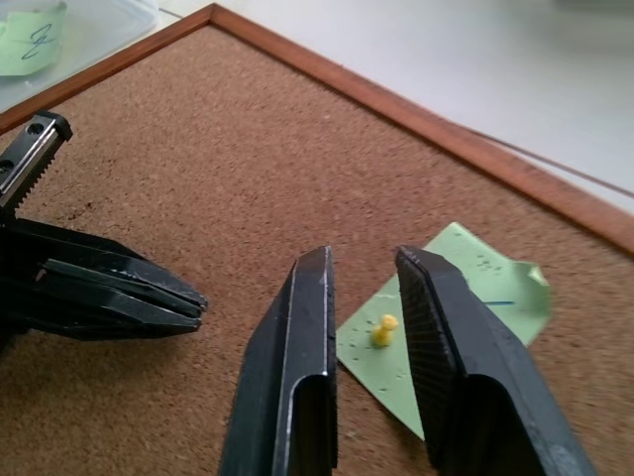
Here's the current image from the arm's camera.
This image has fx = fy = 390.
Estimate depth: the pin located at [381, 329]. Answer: 0.141 m
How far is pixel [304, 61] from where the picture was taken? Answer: 0.249 m
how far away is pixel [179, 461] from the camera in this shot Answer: 0.129 m
